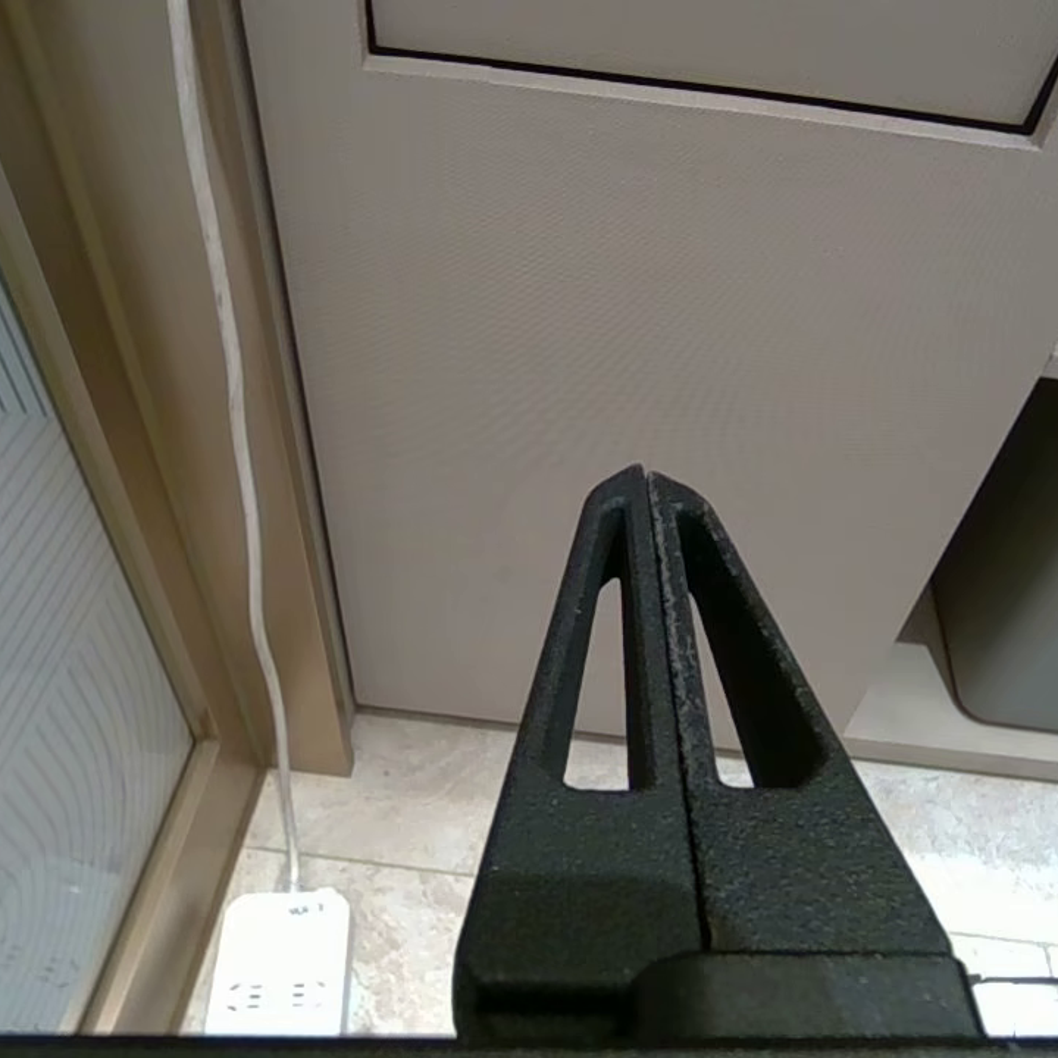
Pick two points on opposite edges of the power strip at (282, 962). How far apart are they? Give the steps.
Physical size ≈ 9.6 cm
Edges: (216, 962), (348, 962)
Size in the image = 348 − 216 = 132 px
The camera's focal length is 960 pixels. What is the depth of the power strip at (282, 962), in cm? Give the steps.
Distance from the camera = focal length × physical size / size in the image = 960 × 9.6 / 132 = 69.8 cm
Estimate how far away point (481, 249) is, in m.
0.50
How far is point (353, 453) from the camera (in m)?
0.63
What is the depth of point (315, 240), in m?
0.50
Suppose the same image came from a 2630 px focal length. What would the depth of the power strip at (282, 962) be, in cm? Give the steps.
Distance from the camera = focal length × physical size / size in the image = 2630 × 9.6 / 132 = 191.3 cm
